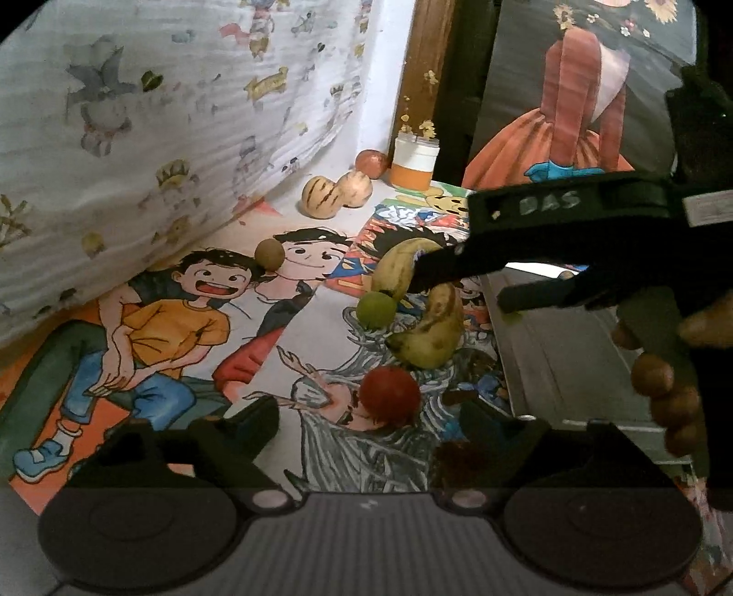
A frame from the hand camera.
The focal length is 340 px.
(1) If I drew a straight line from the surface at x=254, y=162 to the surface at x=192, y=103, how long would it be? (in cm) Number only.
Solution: 11.5
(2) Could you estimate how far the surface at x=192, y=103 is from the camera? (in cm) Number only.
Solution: 18.6
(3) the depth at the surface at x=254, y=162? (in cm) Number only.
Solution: 30.0
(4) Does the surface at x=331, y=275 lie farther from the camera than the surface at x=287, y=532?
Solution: Yes
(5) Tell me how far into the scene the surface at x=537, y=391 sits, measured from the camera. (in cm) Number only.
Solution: 21.3
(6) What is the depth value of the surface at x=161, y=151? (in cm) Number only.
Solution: 17.9
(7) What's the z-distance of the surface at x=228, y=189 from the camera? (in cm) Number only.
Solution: 27.8
